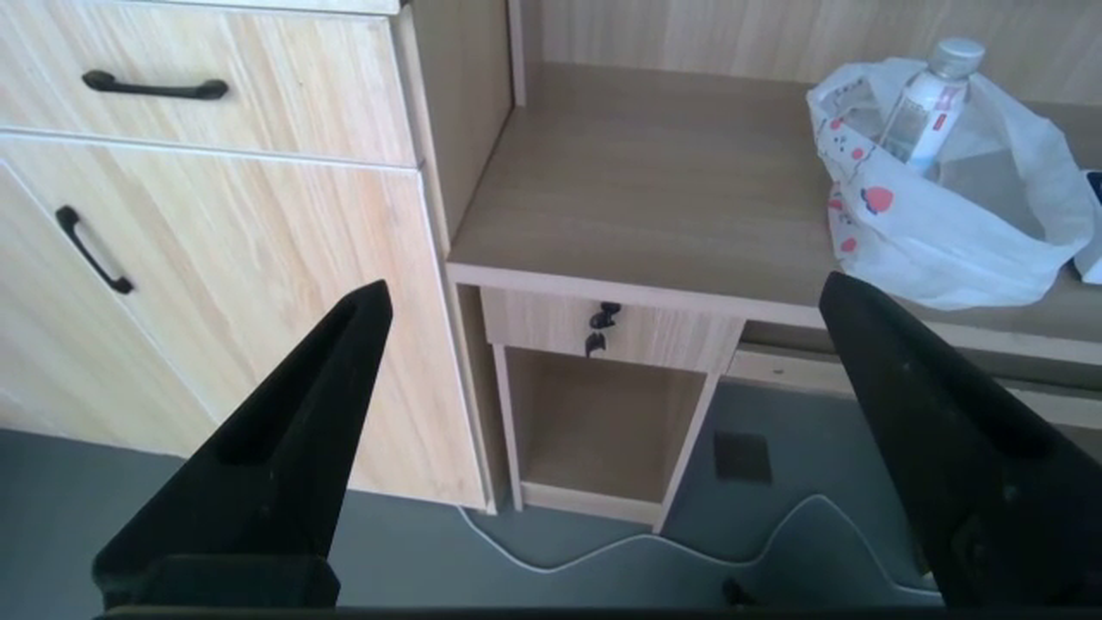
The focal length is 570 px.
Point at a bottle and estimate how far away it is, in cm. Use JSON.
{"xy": [932, 102], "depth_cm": 48.7}
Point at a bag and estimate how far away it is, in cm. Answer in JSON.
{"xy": [961, 240], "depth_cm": 47.4}
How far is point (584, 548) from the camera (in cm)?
99.4
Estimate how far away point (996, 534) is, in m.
0.078
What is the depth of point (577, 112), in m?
0.714
